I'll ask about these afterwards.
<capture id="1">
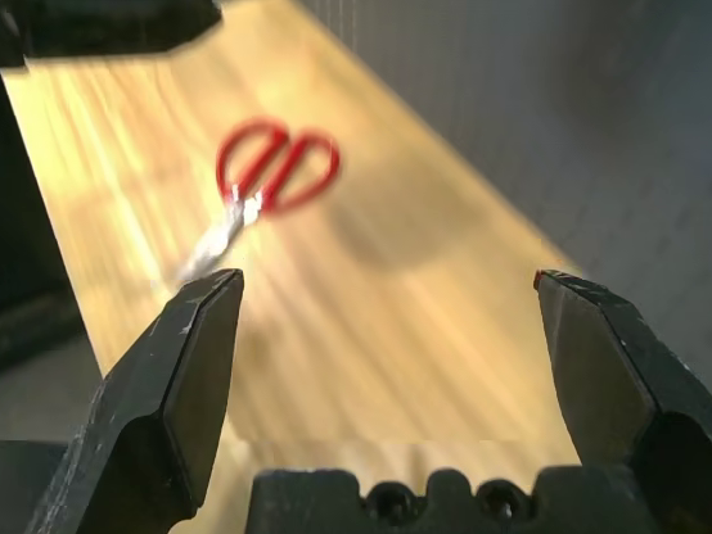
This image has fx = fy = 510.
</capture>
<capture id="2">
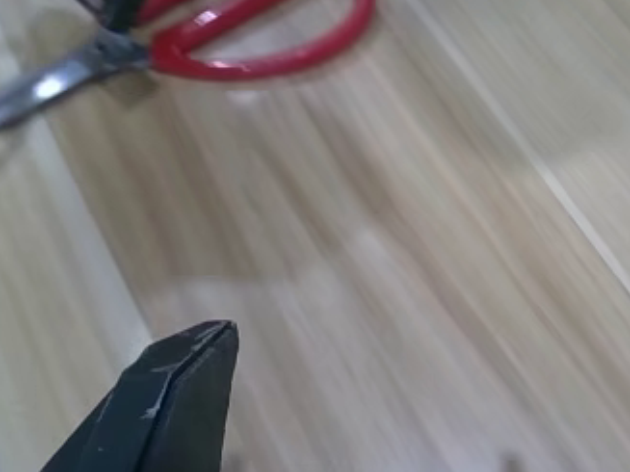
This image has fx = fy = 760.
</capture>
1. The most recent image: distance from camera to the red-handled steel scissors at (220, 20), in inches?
11.3 inches
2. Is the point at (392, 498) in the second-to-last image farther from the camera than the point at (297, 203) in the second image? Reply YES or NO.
NO
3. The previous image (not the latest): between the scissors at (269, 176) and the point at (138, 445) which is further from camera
the scissors at (269, 176)
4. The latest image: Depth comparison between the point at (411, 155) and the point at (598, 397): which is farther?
the point at (411, 155)
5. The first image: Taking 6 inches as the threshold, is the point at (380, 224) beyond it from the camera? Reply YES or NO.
YES
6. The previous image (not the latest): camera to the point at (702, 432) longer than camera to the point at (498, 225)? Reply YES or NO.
NO
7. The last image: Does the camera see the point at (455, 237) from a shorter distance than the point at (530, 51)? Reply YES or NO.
YES
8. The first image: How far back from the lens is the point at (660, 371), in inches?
3.3 inches
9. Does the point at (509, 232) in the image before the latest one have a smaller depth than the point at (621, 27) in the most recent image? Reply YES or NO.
NO
